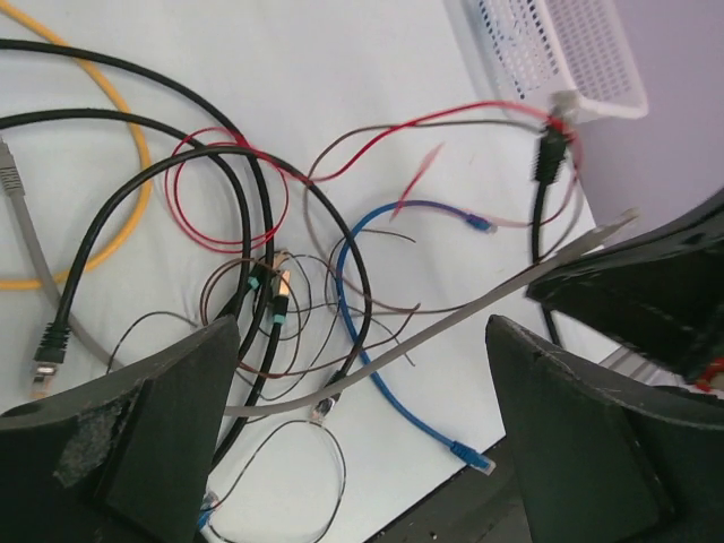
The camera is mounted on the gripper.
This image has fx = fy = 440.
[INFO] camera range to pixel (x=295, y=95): 40.3cm
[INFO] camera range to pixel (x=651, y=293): 21.9cm
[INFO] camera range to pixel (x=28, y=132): 27.4cm
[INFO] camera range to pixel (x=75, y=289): 25.9cm
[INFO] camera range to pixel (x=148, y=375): 9.4cm
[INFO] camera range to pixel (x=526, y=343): 11.4cm
